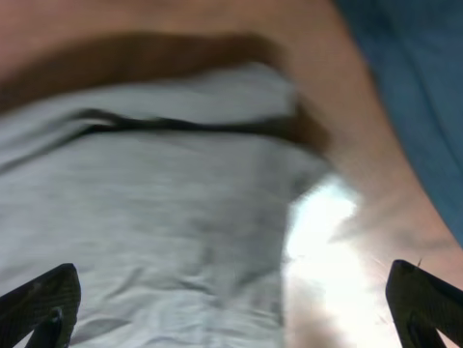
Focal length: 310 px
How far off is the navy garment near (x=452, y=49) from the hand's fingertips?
194 mm
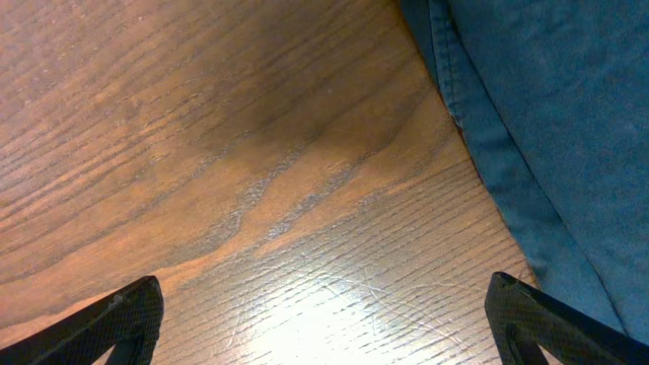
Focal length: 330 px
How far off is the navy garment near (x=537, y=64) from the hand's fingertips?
148 mm
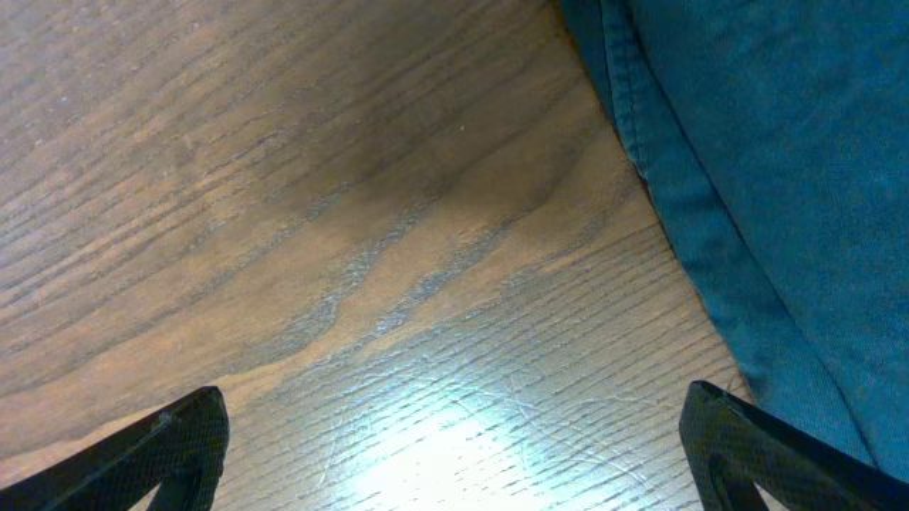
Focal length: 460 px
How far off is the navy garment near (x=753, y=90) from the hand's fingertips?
148 mm
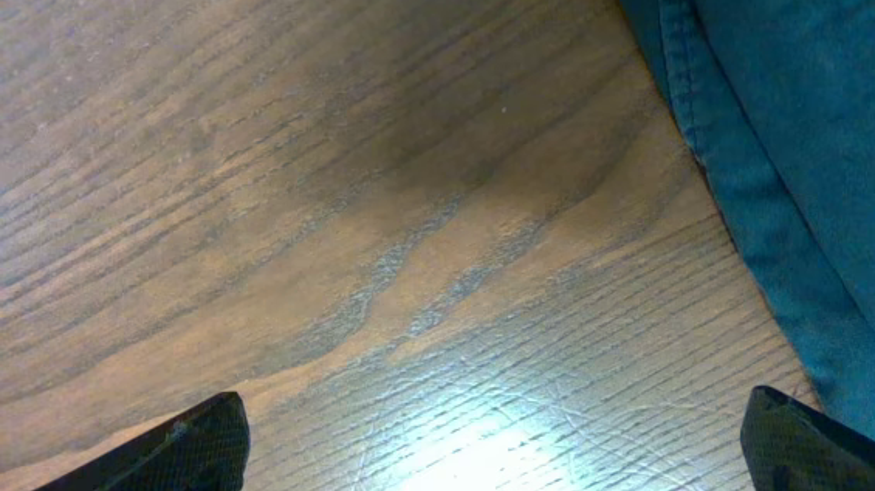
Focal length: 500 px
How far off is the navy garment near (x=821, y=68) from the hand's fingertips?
148 mm
